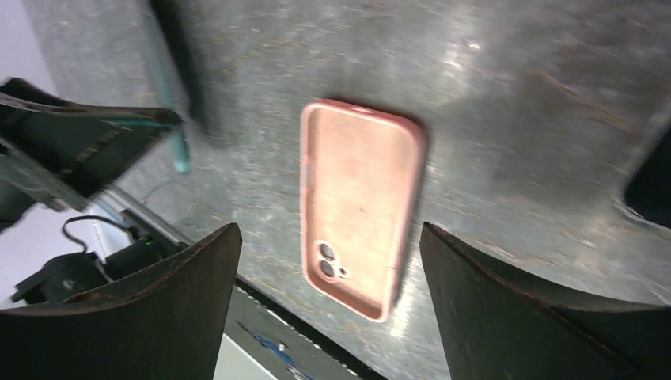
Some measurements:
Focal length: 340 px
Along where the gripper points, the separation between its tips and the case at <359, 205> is 2.1 inches.
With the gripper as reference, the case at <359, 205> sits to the right.
